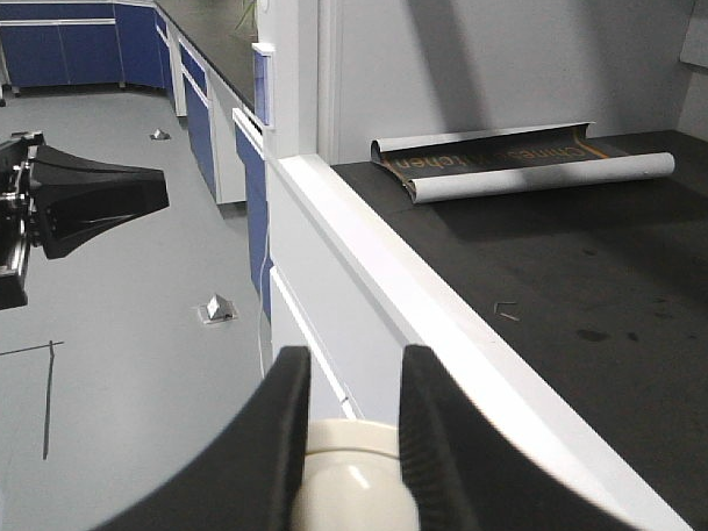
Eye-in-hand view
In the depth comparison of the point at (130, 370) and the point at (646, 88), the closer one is the point at (646, 88).
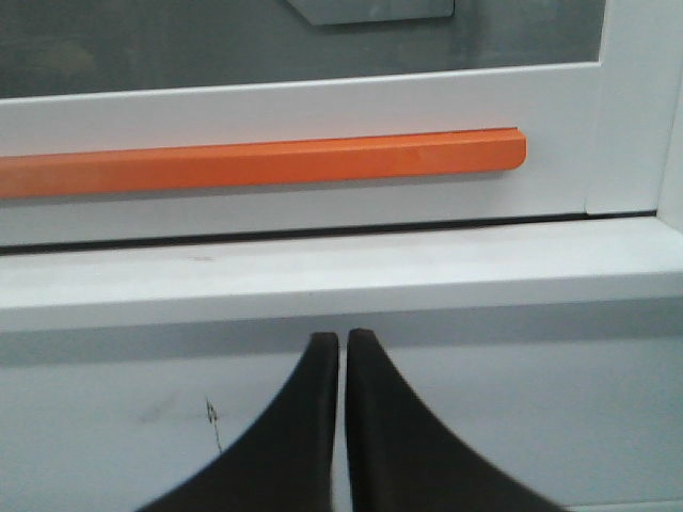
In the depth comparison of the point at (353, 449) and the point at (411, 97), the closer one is the point at (353, 449).
